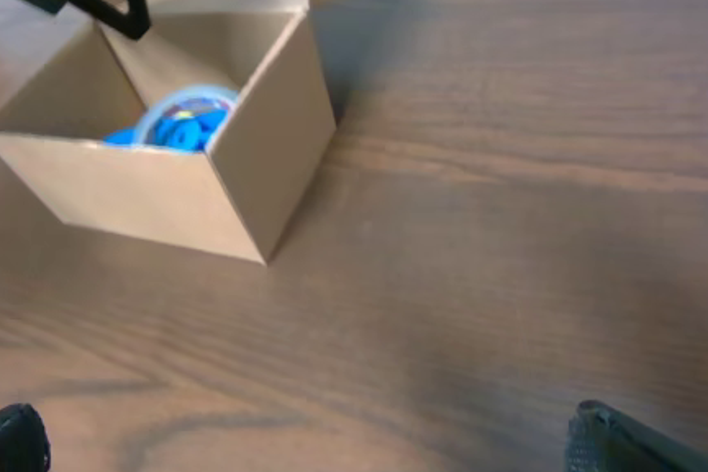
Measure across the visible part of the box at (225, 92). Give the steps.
Physical size ≈ 21.3 cm
Opposite edges: (52, 57), (332, 114)
Apparent size = √((332 - 52)² + (114 - 57)²) = 286 px
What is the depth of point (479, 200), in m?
0.335
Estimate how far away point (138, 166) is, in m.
0.307
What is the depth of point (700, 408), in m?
0.234
